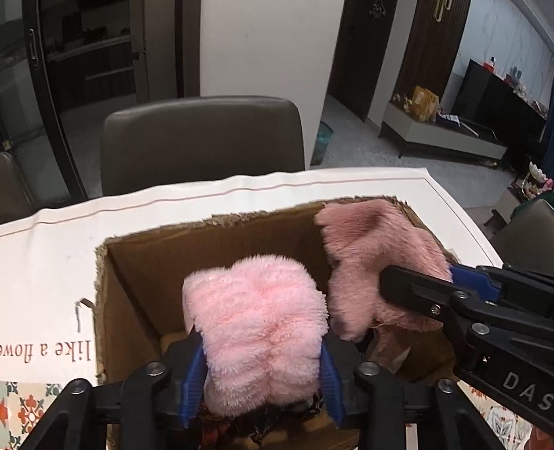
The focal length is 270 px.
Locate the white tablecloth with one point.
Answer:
[1,284]

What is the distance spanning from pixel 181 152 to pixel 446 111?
2.909 m

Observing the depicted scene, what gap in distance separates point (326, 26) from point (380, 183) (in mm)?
906

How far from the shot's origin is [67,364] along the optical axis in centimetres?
19.9

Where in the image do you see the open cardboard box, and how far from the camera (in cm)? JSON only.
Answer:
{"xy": [124, 284], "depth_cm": 16.6}

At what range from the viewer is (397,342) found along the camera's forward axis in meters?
0.129

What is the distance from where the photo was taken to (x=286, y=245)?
205 millimetres

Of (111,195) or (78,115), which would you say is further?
(78,115)

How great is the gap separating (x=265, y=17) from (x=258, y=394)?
119.3 cm

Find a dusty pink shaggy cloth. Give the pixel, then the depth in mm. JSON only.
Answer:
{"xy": [374, 266], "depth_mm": 120}

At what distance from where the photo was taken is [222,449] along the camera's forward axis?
0.169m

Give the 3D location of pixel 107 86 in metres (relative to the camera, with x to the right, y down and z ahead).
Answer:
(-1.810, -1.581, 2.266)

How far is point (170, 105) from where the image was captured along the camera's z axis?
409 millimetres

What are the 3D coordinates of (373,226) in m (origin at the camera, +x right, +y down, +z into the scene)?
(0.047, 0.000, 0.126)

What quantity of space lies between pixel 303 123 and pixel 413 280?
131.1 cm

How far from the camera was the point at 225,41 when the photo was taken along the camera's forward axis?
897 millimetres

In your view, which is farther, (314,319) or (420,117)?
(420,117)

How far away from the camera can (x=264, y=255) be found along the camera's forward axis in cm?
20.2

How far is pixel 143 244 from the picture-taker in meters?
0.155
